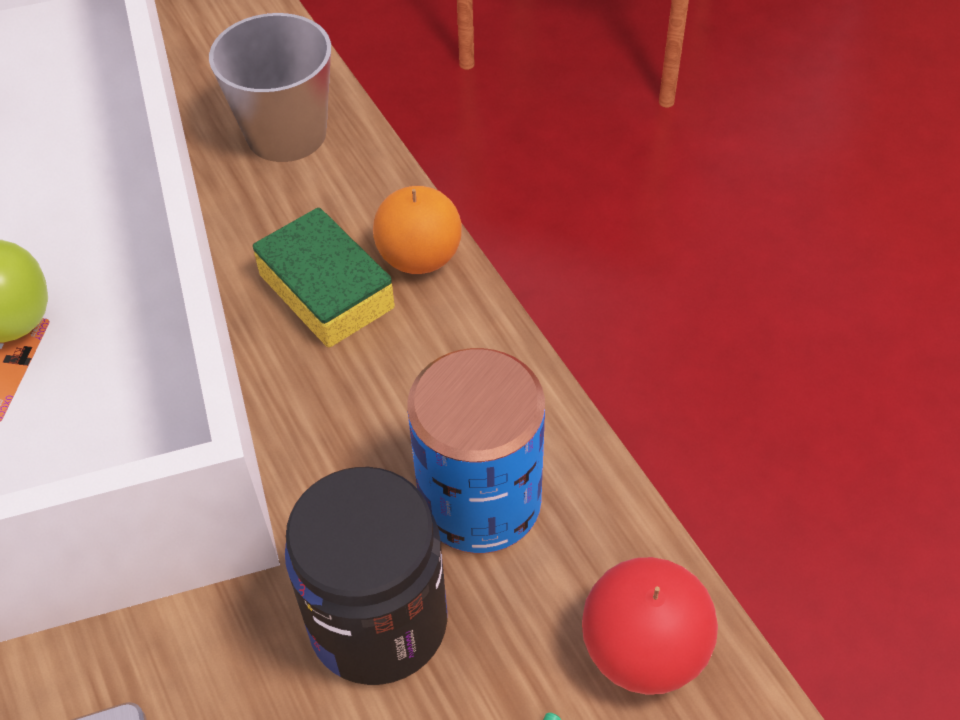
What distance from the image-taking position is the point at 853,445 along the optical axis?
1.728 m

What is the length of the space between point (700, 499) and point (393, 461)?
39.76 inches

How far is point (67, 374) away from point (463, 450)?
12.36 inches

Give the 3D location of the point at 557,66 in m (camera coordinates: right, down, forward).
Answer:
(0.145, -0.548, 2.239)

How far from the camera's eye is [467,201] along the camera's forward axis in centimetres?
203.5

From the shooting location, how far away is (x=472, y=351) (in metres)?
0.659

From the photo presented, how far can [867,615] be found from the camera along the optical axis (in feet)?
5.154

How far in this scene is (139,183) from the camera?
0.893 metres

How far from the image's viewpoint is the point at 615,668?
62.0 centimetres

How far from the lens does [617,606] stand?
619 mm

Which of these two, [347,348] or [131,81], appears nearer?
[347,348]

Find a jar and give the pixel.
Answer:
(367,574)

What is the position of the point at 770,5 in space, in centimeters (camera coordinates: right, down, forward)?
(56.6, -69.0, 233.4)

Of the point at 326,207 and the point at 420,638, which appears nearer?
the point at 420,638

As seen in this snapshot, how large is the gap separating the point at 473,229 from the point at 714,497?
619 mm

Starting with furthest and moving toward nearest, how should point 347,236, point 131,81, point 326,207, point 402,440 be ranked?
1. point 131,81
2. point 326,207
3. point 347,236
4. point 402,440

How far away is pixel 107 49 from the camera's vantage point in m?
0.987

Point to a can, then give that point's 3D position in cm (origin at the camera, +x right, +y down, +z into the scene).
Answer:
(478, 447), at (-0.1, 4.5, 62.1)

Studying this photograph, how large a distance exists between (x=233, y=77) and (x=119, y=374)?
0.823ft
